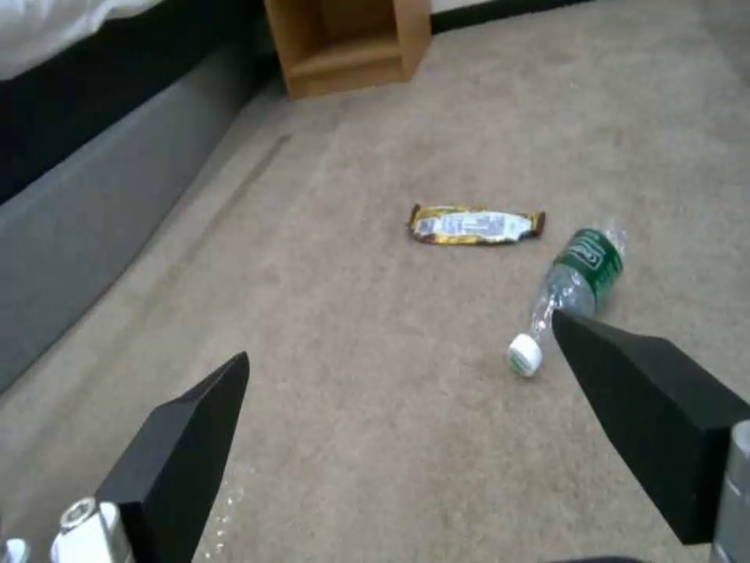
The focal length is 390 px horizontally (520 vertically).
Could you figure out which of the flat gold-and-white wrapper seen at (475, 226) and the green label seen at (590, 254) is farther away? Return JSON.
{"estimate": "flat gold-and-white wrapper"}
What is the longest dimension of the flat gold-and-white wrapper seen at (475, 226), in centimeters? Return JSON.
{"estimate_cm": 19.8}
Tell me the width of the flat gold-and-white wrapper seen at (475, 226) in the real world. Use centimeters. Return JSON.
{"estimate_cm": 5.4}
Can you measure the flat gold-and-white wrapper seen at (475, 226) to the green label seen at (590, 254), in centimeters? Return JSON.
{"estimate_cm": 18.2}
